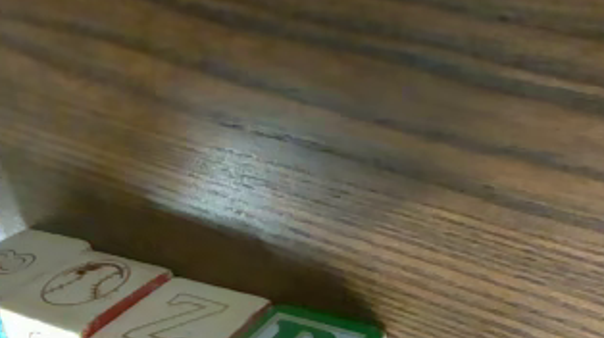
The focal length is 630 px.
Relative to the spot at pixel (591, 265), how far back does the spot at pixel (97, 189) sit in cm? Return JSON.
Answer: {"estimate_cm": 6.9}
Estimate the distance that separates the spot at pixel (416, 242) and the spot at pixel (237, 277). In cm, please. Return JSON.
Answer: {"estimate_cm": 5.1}
Distance, the spot at pixel (495, 333) to the spot at pixel (591, 265) in cm? Return JSON.
Answer: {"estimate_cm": 2.5}
Which is farther away in this picture, the spot at pixel (237, 277) or the spot at pixel (416, 242)? Return JSON.
Answer: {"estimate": "spot at pixel (237, 277)"}
